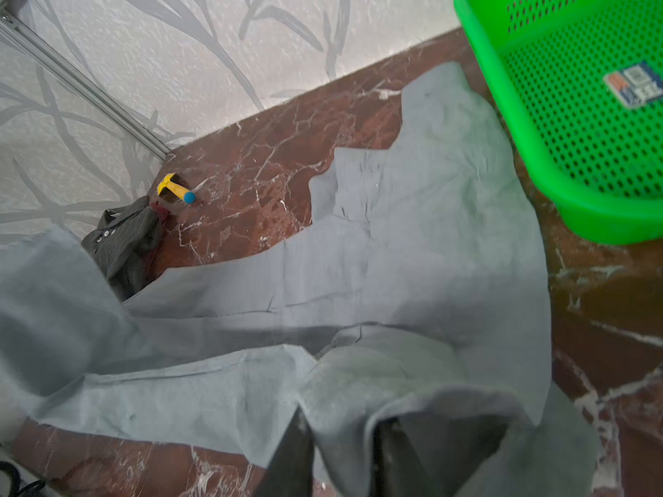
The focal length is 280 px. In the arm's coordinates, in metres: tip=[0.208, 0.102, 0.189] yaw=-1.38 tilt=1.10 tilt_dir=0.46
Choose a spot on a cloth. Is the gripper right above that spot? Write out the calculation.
Cloth: at (388, 316)
Going straight down, the gripper lands at: (439, 426)
Gap right in the picture ≈ -0.029 m
Gap up in the picture ≈ 0.088 m
Picture right, in the arm's axes = (cos(yaw), sin(yaw)) = (cos(-1.38), sin(-1.38)) = (0.190, -0.982)
Picture up, in the arm's axes = (-sin(yaw), cos(yaw)) = (0.982, 0.190)
Move = gap right × picture right + gap up × picture up = -0.029 × (0.190, -0.982) + 0.088 × (0.982, 0.190) = (0.081, 0.045) m
Target = tip + move = (0.208, 0.102) + (0.081, 0.045) = (0.289, 0.147) m
Length of the move = √(0.081² + 0.045²) = 0.093 m
Lined up (within 0.02 m)? 0.093 ≥ 0.02, so no
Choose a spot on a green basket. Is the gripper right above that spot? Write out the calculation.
Green basket: at (642, 173)
Going straight down, the gripper lands at: (439, 426)
Gap right in the picture ≈ 0.208 m
Gap up in the picture ≈ 0.173 m
Picture right, in the arm's axes = (cos(yaw), sin(yaw)) = (cos(-1.38), sin(-1.38)) = (0.190, -0.982)
Picture up, in the arm's axes = (-sin(yaw), cos(yaw)) = (0.982, 0.190)
Move = gap right × picture right + gap up × picture up = 0.208 × (0.190, -0.982) + 0.173 × (0.982, 0.190) = (0.209, -0.171) m
Target = tip + move = (0.208, 0.102) + (0.209, -0.171) = (0.417, -0.069) m
Length of the move = √(0.209² + (-0.171)²) = 0.270 m
Lined up (within 0.02 m)? 0.270 ≥ 0.02, so no
